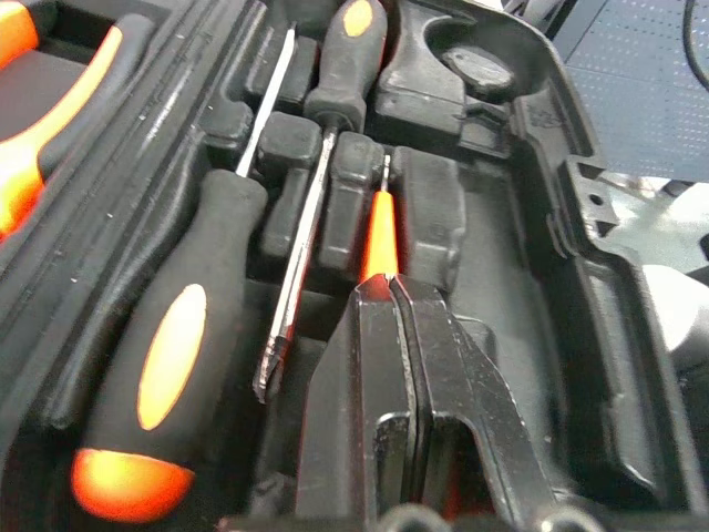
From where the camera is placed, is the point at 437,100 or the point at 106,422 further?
the point at 437,100

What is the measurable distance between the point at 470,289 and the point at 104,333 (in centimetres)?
10.3

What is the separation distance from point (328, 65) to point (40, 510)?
0.502 feet

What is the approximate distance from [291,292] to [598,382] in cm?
8.7

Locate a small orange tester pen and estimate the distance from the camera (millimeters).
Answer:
[379,236], 124 millimeters

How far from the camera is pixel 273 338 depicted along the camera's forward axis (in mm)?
106

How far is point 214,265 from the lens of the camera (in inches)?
4.00

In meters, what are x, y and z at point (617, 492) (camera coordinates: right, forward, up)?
(0.066, 0.108, -0.056)

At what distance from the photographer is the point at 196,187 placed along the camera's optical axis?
121mm

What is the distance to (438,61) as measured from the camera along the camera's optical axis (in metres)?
0.18

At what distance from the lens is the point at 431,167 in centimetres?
14.3

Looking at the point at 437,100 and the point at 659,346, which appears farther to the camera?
the point at 437,100

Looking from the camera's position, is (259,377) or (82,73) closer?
(259,377)

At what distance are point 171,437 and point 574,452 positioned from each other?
0.332 feet

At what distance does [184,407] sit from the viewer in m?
0.09

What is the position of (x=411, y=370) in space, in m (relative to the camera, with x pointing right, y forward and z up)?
(0.009, 0.071, -0.017)

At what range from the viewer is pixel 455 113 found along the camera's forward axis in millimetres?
171

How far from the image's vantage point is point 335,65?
16.1cm
